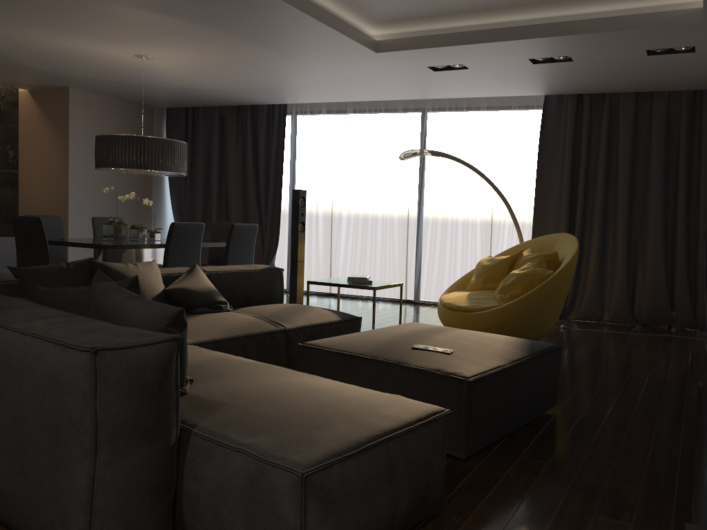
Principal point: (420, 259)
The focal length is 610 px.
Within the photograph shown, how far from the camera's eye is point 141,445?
1.68 meters

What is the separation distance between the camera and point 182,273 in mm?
3920

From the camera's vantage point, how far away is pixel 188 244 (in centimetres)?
516

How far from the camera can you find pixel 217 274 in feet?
13.5

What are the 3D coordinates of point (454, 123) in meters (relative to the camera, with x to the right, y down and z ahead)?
(0.43, -1.69, 7.57)

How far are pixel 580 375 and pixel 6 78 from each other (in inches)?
278

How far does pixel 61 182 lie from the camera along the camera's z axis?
742 centimetres

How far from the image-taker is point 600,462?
2722 millimetres

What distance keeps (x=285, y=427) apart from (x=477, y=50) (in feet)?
13.3

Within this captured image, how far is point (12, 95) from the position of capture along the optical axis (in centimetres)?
764

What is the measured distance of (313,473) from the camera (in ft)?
5.28

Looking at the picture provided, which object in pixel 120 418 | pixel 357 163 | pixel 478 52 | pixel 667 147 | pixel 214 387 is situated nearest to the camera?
pixel 120 418

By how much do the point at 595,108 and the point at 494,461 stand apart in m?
5.02

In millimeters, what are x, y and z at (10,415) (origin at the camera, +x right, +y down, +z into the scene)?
(-1198, 458, 1773)

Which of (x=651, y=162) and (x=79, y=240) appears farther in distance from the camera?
(x=651, y=162)

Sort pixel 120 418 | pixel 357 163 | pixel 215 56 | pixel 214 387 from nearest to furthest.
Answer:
pixel 120 418, pixel 214 387, pixel 215 56, pixel 357 163

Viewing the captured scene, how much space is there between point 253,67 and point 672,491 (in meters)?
5.26

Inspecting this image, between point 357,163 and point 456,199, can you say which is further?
point 357,163

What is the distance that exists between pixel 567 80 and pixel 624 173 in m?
1.25

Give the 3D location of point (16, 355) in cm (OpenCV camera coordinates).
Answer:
(-120, 29, 181)

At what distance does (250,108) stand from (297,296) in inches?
168

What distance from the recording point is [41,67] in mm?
6372

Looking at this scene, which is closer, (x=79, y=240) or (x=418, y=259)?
(x=79, y=240)
